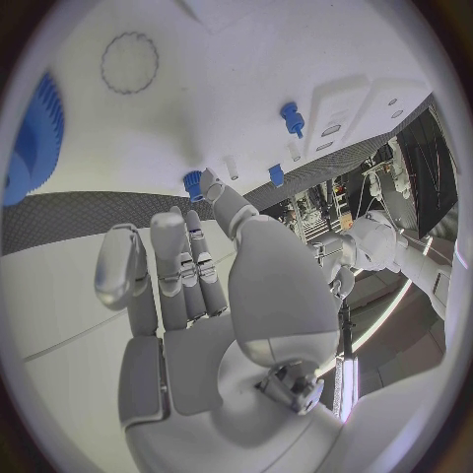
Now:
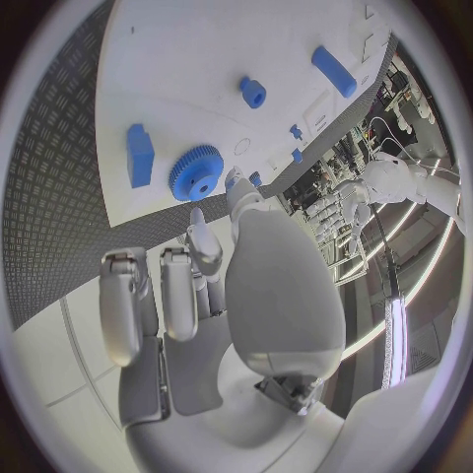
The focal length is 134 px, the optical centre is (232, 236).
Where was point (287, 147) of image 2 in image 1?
[266, 150]
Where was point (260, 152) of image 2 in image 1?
[208, 123]
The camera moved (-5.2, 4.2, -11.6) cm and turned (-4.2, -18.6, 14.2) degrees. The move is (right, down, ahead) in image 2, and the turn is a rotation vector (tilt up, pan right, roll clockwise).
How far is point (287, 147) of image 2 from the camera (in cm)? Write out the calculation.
In image 1: (266, 150)
Lens distortion: too large to triangulate
Depth: about 23.3 cm
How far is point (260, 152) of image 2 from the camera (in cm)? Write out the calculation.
In image 1: (208, 123)
Lens distortion: too large to triangulate
Depth: about 19.3 cm
